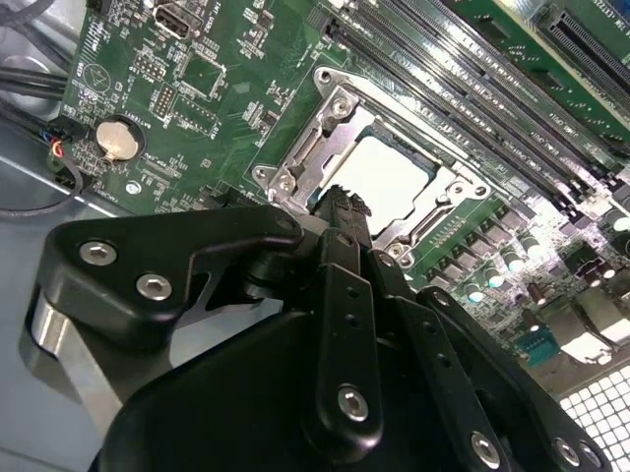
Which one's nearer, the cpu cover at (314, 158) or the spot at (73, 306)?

The spot at (73, 306).

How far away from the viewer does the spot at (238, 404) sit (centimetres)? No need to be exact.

Approximately 6 cm.

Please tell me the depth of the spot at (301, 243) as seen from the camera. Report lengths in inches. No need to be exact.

Approximately 5 in.

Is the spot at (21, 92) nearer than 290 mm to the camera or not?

Yes.

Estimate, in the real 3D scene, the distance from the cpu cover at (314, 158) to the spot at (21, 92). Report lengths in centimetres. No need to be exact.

Approximately 15 cm.

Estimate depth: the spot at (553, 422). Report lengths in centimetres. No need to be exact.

Approximately 8 cm.

